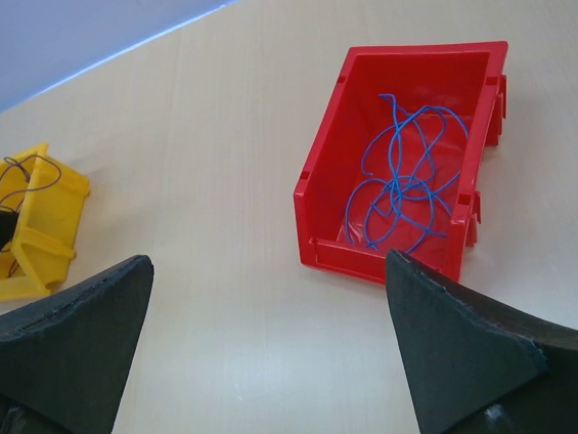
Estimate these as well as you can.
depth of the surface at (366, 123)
Approximately 35.9 cm.
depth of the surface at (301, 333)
Approximately 33.6 cm.
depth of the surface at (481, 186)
Approximately 32.1 cm.
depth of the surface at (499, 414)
Approximately 7.3 cm.
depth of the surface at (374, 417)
Approximately 28.8 cm.
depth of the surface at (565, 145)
Approximately 30.8 cm.
